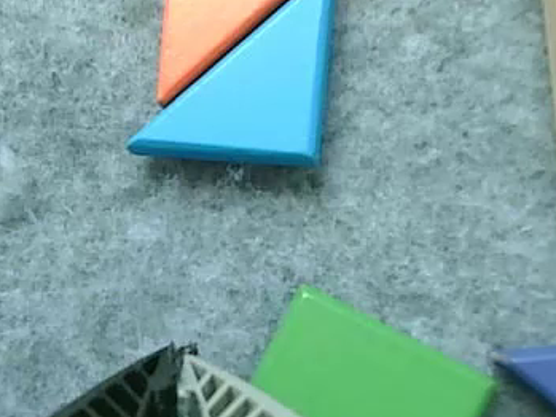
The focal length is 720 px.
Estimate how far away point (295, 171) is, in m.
0.132
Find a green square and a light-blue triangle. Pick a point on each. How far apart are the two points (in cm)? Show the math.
Green square: pixel (403, 406), depth ≈ 11.8 cm
Light-blue triangle: pixel (255, 107), depth ≈ 12.5 cm
Offset in the image plane ≈ 5.6 cm
Depth offset = 12.5 − 11.8 = 0.7 cm
Straight-line distance = √(offset in the image plane² + depth offset²) = √(5.6² + 0.7²) = 5.6 cm
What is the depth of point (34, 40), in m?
0.141
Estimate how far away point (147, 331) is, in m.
0.135
